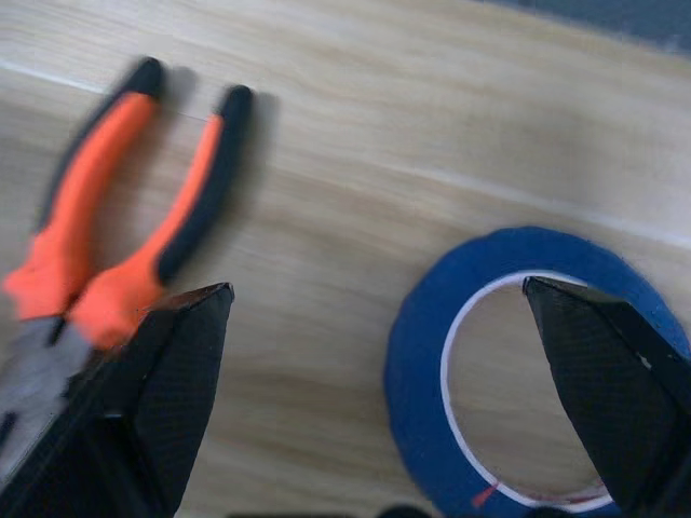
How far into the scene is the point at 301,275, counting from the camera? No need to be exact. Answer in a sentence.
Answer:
Measured from the camera, the point at 301,275 is 150 mm away.
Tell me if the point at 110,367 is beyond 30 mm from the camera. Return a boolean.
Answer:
True
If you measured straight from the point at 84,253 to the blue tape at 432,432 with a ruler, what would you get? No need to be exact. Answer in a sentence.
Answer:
The distance from the point at 84,253 to the blue tape at 432,432 is 126 mm.
